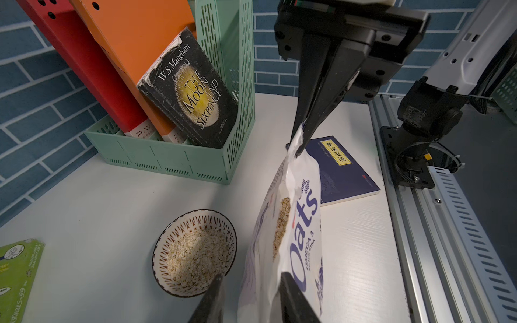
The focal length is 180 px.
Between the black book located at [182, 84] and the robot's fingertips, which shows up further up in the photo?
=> The black book located at [182, 84].
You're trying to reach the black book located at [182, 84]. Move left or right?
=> Left.
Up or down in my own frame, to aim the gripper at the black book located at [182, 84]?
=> Up.
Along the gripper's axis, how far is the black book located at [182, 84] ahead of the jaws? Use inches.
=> 11.1 inches.
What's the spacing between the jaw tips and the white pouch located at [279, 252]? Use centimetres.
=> 2.1 centimetres.
